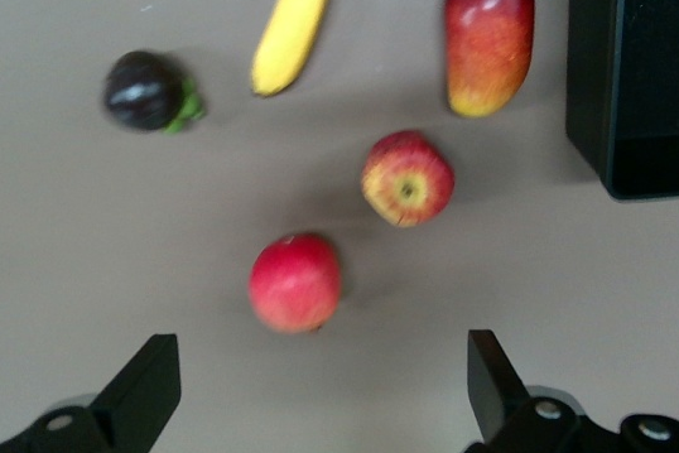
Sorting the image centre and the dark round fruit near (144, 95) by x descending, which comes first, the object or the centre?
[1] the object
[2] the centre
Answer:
[2] the centre
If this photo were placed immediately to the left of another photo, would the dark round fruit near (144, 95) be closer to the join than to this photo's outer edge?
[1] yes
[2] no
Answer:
[2] no
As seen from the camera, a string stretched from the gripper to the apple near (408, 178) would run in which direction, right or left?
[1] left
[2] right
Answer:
[2] right
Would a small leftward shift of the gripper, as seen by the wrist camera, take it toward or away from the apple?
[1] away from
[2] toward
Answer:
[1] away from
